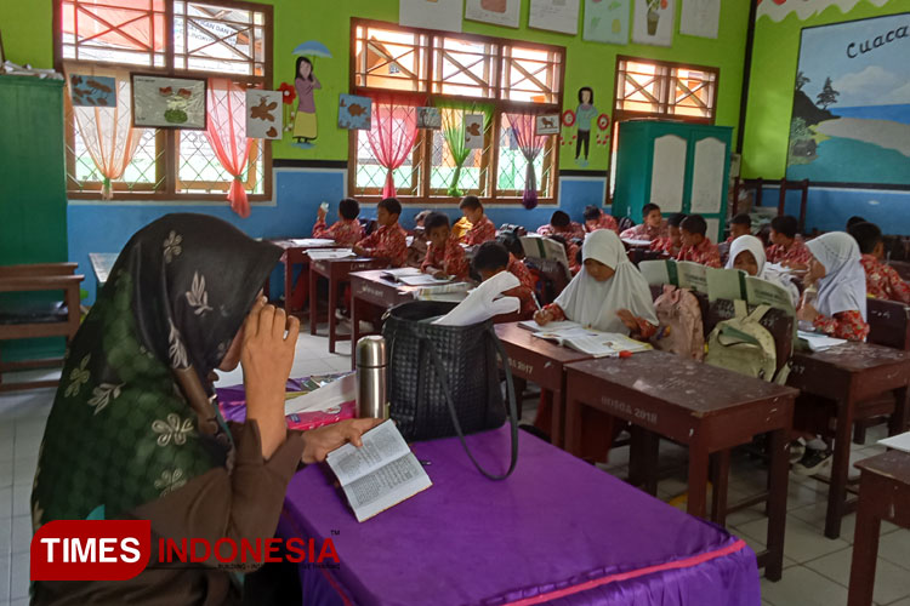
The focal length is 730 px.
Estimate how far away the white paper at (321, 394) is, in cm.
183.8
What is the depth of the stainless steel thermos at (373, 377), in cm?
161.5
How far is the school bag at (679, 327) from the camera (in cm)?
302.3
